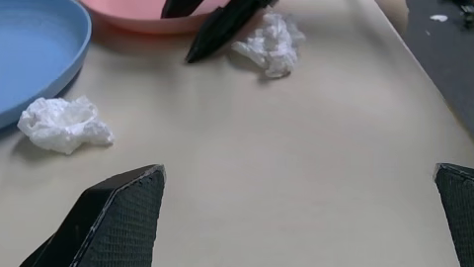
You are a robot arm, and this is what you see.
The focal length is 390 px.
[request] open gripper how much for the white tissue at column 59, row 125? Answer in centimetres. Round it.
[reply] ~5 cm
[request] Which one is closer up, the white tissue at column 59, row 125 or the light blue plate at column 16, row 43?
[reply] The white tissue
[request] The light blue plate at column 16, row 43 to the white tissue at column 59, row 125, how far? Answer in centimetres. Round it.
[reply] ~13 cm
